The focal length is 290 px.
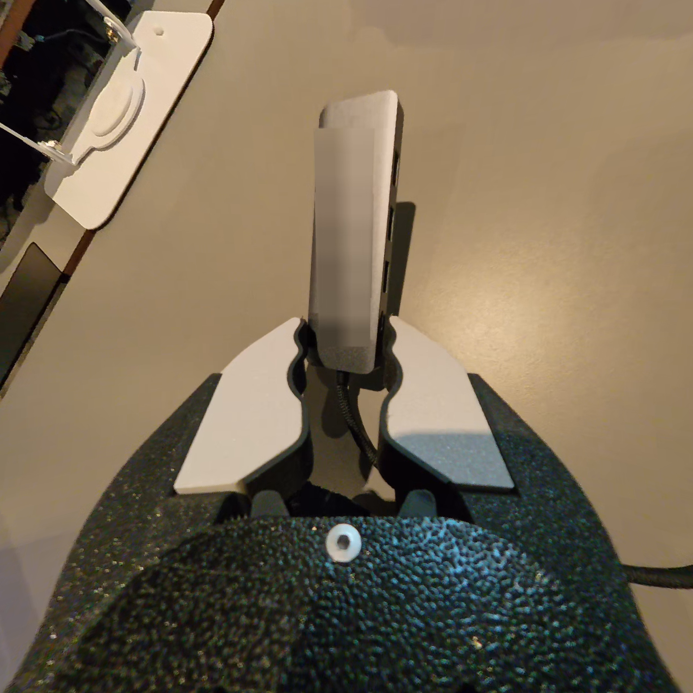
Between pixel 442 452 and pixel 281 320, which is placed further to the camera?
pixel 281 320

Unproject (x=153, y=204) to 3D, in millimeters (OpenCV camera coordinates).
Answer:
(-167, -123, 251)

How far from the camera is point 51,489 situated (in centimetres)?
23.1

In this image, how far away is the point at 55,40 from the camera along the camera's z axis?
38.54 inches

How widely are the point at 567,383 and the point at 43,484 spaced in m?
0.37

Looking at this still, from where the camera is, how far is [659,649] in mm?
94

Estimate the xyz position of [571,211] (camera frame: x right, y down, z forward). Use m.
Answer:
(0.098, -0.059, 0.127)

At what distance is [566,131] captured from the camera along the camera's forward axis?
0.439 feet

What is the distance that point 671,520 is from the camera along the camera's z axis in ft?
0.32

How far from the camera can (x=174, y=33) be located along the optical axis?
0.28 meters

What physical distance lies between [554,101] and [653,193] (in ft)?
0.21

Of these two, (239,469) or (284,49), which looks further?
(284,49)

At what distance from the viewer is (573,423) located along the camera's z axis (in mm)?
113

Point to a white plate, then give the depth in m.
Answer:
[150, 112], 0.273 m

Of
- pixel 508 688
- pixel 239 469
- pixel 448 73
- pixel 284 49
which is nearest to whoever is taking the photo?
pixel 508 688

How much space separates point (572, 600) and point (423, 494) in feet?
0.09

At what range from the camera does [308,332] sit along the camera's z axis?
13.3 centimetres

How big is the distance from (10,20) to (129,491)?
1604 millimetres
